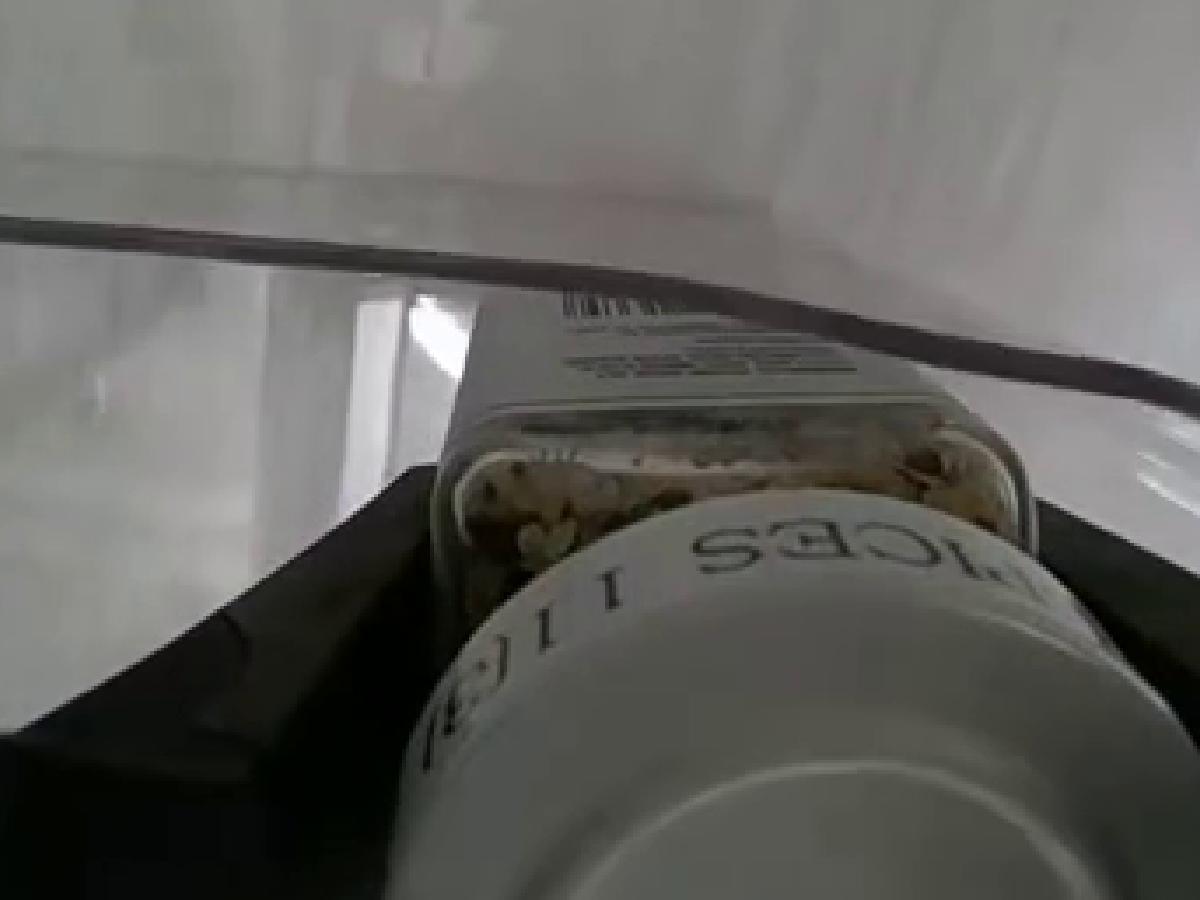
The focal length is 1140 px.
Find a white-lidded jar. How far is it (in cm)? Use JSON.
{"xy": [792, 730], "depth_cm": 6.5}
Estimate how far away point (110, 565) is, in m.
0.196
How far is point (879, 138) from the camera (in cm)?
18.4
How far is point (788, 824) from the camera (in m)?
0.065
